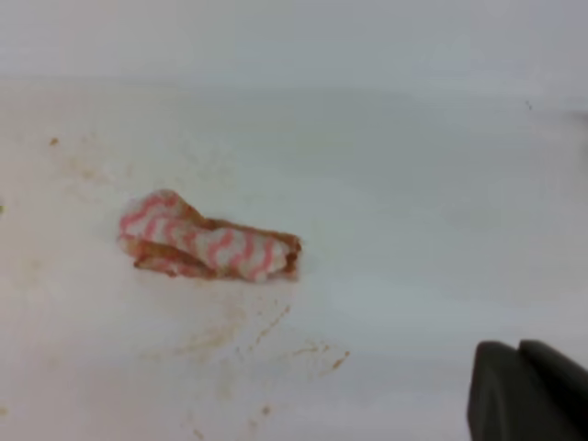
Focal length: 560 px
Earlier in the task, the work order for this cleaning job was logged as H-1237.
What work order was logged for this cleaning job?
Work order H-1237
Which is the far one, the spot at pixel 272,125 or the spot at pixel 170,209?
The spot at pixel 272,125
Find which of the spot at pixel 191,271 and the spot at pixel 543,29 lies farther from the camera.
The spot at pixel 543,29
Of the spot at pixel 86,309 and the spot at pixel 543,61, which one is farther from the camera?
The spot at pixel 543,61
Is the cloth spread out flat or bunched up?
It is bunched up into a crumpled, elongated bundle.
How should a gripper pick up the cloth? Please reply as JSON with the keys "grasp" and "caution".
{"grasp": "pinch a raised fold near the middle and lift straight up", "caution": "keep the fingertips from scraping the surface underneath"}
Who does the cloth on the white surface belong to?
The photo can't tell me who owns it.
